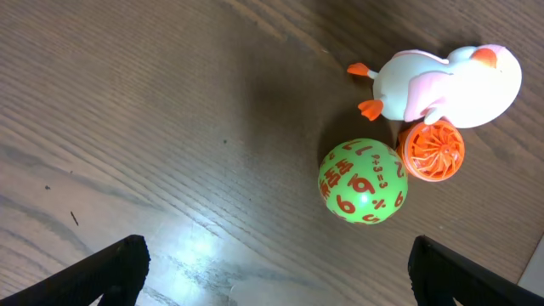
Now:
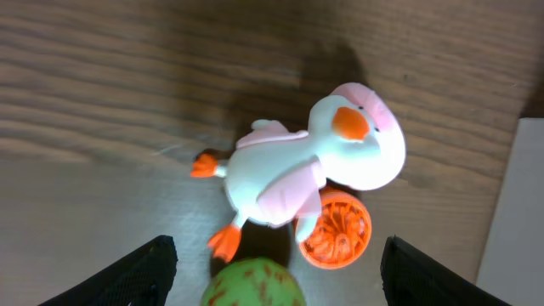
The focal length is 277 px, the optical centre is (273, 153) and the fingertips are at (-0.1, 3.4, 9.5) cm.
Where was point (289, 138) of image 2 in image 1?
[437, 58]
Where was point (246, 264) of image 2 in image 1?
[369, 141]
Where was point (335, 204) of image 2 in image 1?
[443, 128]
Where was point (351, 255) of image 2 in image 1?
[443, 172]
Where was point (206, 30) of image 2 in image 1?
out of view
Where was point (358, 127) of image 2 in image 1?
[493, 60]
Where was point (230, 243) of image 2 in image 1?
[374, 111]
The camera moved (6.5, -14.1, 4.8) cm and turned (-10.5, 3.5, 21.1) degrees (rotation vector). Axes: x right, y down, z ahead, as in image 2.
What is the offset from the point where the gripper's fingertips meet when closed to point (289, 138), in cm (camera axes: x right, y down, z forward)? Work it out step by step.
In image 1: (437, 58)
Lens distortion: small
With the camera's turn undone = (437, 58) rotated by (10.5, -3.5, -21.1) degrees = (373, -54)
Parallax in y = -54 - 138 = -192 px
Pixels from centre = -54 - 153 = -207 px
Depth = (focal length * move down - pixels from centre * move ahead) / parallax = (277 * (-14.1) - (-207) * 4.8) / (-192) = (-3905.7 - (-993.6)) / (-192) = -2912.1 / (-192) = 15.2 cm
Right of the camera = (x - centre x) * depth / focal length = (289 - 273) * 15.2 / 277 = 0.9 cm
Down from the camera = (y - centre y) * depth / focal length = (138 - 153) * 15.2 / 277 = -0.8 cm
From the fingertips = (right, down, depth) - fingertips = (0.9, -0.8, 15.2) - (-0.1, 3.4, 9.5) = (1.0, -4.2, 5.7) cm
Is that point where the fingertips would close? no
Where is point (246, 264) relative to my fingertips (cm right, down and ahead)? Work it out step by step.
In image 1: (369, 141)
Lens distortion: small
With the camera's turn undone = (369, 141) rotated by (10.5, -3.5, -21.1) degrees = (334, 59)
Parallax in y = 59 - 264 = -205 px
Pixels from centre = 59 - 153 = -94 px
Depth = (focal length * move down - pixels from centre * move ahead) / parallax = (277 * (-14.1) - (-94) * 4.8) / (-205) = (-3905.7 - (-451.2)) / (-205) = -3454.5 / (-205) = 16.9 cm
Right of the camera = (x - centre x) * depth / focal length = (246 - 273) * 16.9 / 277 = -1.6 cm
Down from the camera = (y - centre y) * depth / focal length = (264 - 153) * 16.9 / 277 = 6.8 cm
From the fingertips = (right, down, depth) - fingertips = (-1.6, 6.8, 16.9) - (-0.1, 3.4, 9.5) = (-1.5, 3.4, 7.4) cm
Is that point where the fingertips would close? no
